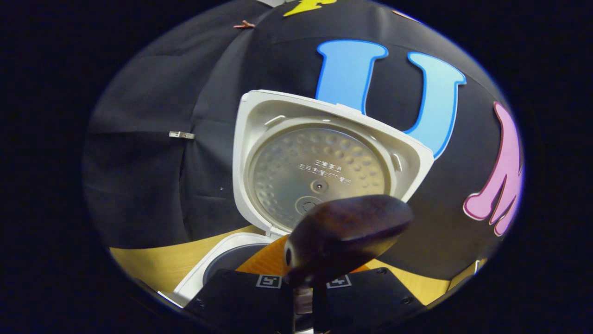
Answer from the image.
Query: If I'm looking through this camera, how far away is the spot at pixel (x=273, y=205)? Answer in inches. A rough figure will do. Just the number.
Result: 9
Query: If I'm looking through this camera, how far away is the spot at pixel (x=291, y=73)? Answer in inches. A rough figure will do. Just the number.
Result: 11
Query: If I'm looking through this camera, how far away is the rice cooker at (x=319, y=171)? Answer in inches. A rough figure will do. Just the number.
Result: 7
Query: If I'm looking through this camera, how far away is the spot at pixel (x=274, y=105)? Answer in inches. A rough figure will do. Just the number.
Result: 6
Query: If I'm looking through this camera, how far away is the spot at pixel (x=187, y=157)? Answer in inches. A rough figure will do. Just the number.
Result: 16
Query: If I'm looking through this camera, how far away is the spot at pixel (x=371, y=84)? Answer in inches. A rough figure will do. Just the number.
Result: 8
